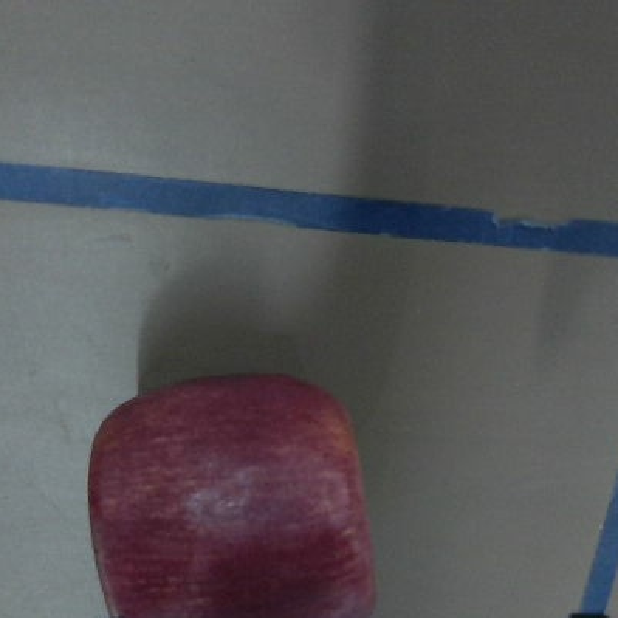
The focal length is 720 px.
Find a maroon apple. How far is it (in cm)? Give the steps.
Pixel: (230, 530)
Edge pixels: (93, 542), (363, 503)
Apparent span = √((363 − 93)² + (542 − 503)²) = 273 px
Physical span ≈ 6.4 cm
Distance from the camera = focal length × physical span / apparent span = 720 × 6.4 / 273 = 16.9 cm
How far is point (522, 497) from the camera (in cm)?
24.0
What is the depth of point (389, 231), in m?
0.21
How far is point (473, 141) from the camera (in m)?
0.20
